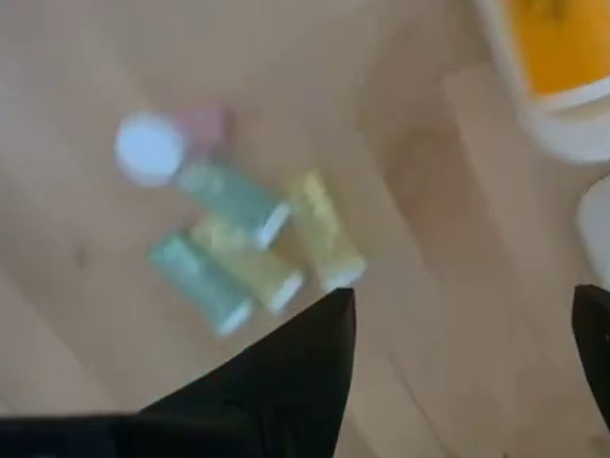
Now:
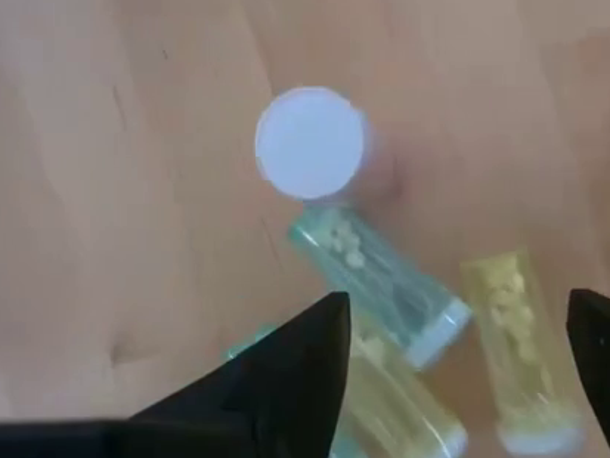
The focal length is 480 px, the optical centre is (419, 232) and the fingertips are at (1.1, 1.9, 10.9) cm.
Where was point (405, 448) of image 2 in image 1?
[266, 289]
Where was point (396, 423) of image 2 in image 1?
[259, 278]
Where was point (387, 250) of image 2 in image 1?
[234, 177]
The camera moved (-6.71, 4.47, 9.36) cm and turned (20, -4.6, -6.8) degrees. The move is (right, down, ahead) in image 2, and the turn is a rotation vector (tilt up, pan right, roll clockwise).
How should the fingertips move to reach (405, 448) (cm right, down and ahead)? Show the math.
Match in image 1: (266, 289)
Lens distortion: small
Without the rotation = (266, 289) rotated by (-20, 4.6, 6.8) degrees = (278, 451)
Disparity in x = 278 - 405 = -127 px
Pixels from centre = 278 - 419 = -141 px
Depth = (focal length · move right - pixels from centre · move ahead) / disparity = (480 · (-6.71) - (-141) · 9.36) / (-127) = (-3220.8 - (-1319.76)) / (-127) = -1901.04 / (-127) = 15.0 cm
Right of the camera = (x - centre x) · depth / focal length = (405 - 419) · 15.0 / 480 = -0.4 cm
Down from the camera = (y - centre y) · depth / focal length = (448 - 232) · 15.0 / 480 = 6.8 cm
From the fingertips = (right, down, depth) - fingertips = (-0.4, 6.8, 15.0) - (1.1, 1.9, 10.9) = (-1.5, 4.9, 4.1) cm
Would the fingertips close on that exact spot? no
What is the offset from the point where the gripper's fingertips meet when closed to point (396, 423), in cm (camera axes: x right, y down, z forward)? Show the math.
Match in image 1: (259, 278)
Lens distortion: small
Without the rotation = (259, 278) rotated by (-20, 4.6, 6.8) degrees = (273, 437)
Disparity in x = 273 - 396 = -123 px
Pixels from centre = 273 - 419 = -146 px
Depth = (focal length · move right - pixels from centre · move ahead) / disparity = (480 · (-6.71) - (-146) · 9.36) / (-123) = (-3220.8 - (-1366.56)) / (-123) = -1854.24 / (-123) = 15.1 cm
Right of the camera = (x - centre x) · depth / focal length = (396 - 419) · 15.1 / 480 = -0.7 cm
Down from the camera = (y - centre y) · depth / focal length = (423 - 232) · 15.1 / 480 = 6.0 cm
From the fingertips = (right, down, depth) - fingertips = (-0.7, 6.0, 15.1) - (1.1, 1.9, 10.9) = (-1.8, 4.1, 4.2) cm
Would the fingertips close on that exact spot? no
